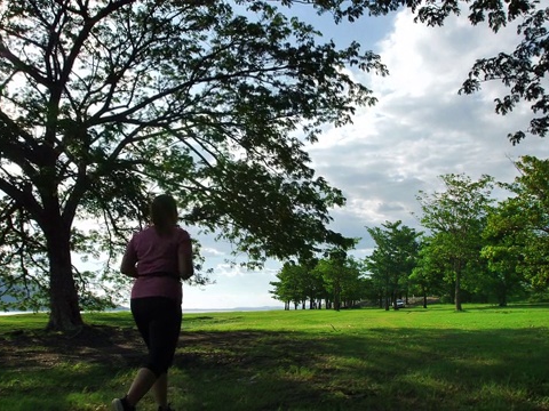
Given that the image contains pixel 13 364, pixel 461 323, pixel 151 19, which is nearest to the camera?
pixel 13 364

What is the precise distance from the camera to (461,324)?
20.8 meters

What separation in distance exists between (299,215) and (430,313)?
101 feet

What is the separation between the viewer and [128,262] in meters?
4.52

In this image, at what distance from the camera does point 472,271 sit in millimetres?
52320

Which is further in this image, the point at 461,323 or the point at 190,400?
the point at 461,323

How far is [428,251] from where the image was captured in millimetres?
44951

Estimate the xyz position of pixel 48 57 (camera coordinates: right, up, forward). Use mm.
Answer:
(-6971, 4569, 14148)

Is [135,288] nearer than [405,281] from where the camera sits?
Yes

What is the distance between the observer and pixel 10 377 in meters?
6.69

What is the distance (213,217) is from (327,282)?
185ft

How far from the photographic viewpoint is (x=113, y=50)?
1582 centimetres

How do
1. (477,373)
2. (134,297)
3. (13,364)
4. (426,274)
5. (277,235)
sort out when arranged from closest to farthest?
(134,297), (477,373), (13,364), (277,235), (426,274)

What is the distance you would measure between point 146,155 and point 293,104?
5.05 metres

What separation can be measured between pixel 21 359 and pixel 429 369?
739 centimetres

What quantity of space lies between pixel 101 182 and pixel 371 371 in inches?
337

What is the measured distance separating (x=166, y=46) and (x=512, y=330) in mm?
13631

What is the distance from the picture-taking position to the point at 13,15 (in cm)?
1330

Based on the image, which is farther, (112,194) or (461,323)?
(461,323)

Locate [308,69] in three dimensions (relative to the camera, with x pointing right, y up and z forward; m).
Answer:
(0.87, 3.54, 12.13)

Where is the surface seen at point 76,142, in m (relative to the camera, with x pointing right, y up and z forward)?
(-4.64, 1.48, 10.75)

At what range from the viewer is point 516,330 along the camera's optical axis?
13746mm

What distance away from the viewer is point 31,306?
17.0 meters
